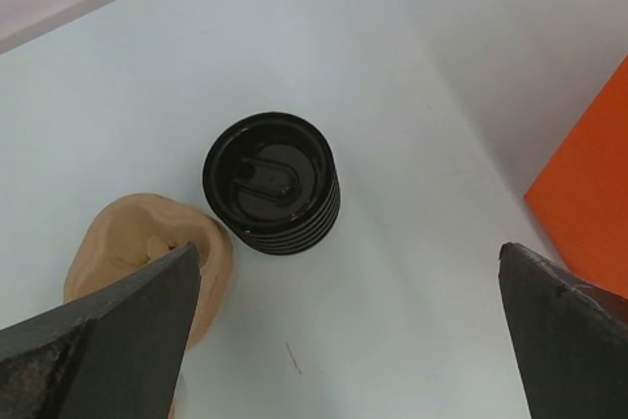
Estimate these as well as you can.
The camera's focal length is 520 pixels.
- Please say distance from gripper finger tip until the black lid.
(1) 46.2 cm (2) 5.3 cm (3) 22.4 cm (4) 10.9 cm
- (3) 22.4 cm
